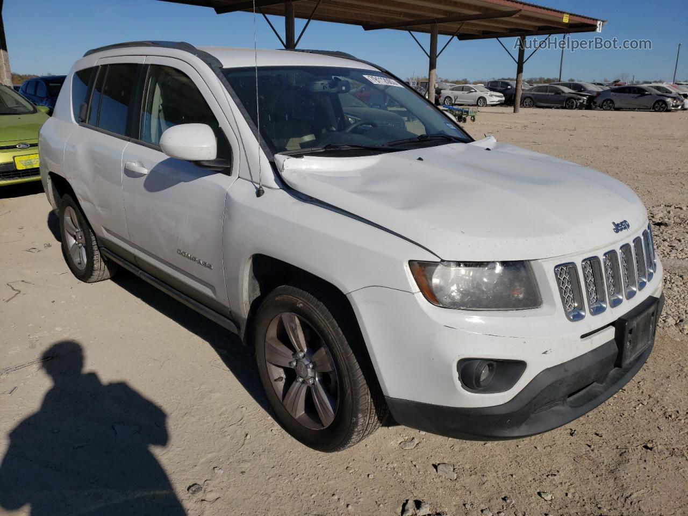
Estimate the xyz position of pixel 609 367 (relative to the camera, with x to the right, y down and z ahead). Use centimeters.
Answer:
(112, 46, 235)

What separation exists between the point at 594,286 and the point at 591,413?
1.08m

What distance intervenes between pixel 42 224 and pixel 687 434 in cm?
692

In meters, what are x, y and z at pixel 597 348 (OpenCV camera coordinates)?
(1.03, 0.37, 2.27)

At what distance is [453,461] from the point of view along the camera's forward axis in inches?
108

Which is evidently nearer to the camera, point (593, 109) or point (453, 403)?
point (453, 403)

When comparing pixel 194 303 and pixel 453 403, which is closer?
pixel 453 403

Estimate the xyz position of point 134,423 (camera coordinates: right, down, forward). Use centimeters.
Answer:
(-112, 89, 300)

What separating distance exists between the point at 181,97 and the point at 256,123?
2.21 feet

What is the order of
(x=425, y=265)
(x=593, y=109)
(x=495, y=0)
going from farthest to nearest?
(x=593, y=109)
(x=495, y=0)
(x=425, y=265)

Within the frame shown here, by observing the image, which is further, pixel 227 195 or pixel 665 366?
pixel 665 366

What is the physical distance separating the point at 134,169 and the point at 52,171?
1.78 metres

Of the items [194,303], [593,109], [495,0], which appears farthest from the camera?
[593,109]

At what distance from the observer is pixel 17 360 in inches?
144

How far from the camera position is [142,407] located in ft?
10.3

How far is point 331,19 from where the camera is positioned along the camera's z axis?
18.1m

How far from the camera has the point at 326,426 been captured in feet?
8.57

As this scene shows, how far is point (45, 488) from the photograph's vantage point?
2.53 metres

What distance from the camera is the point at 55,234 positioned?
6531 mm

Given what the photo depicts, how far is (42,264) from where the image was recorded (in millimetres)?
5480

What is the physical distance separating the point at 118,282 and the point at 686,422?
442cm

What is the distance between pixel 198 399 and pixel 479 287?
1.87 m

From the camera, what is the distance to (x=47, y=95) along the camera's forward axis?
12.2m
